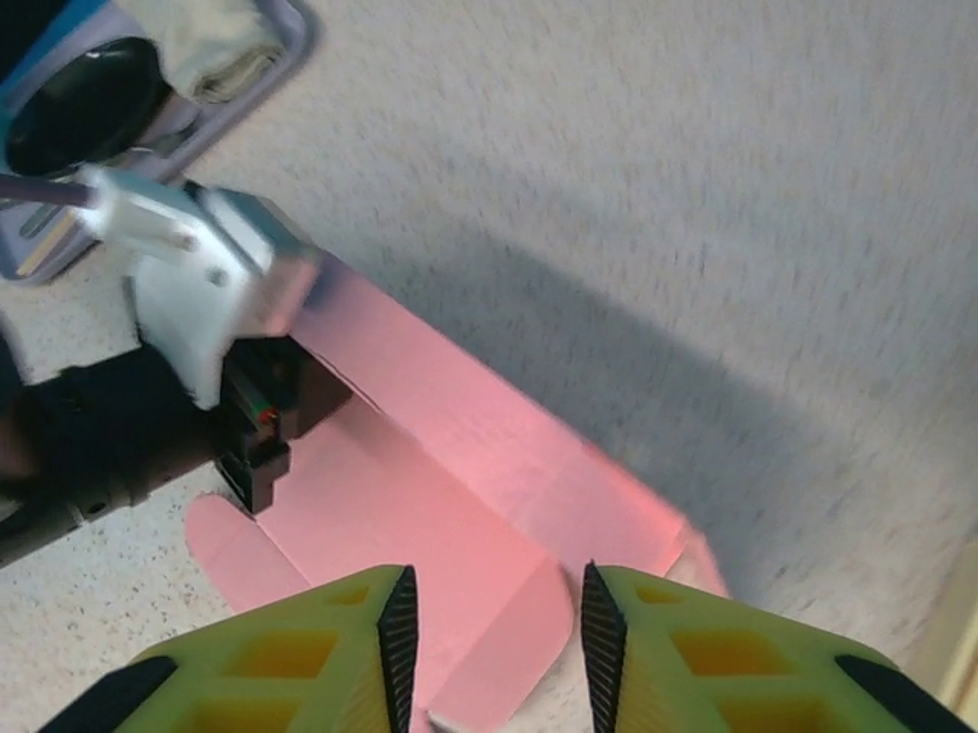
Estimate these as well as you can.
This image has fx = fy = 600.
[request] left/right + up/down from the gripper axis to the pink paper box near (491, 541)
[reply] left by 0.2 centimeters; down by 13.8 centimeters
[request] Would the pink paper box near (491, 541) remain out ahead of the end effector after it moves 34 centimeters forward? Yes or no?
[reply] no
